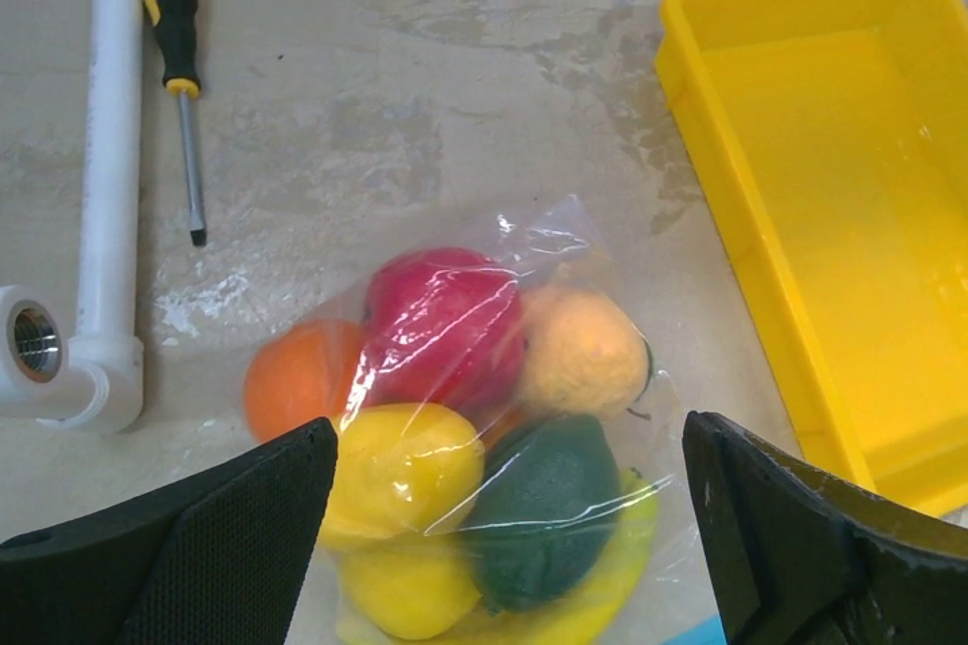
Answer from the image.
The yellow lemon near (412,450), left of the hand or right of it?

left

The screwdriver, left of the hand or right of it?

left

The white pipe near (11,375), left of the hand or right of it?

left

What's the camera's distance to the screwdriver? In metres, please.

0.355 m

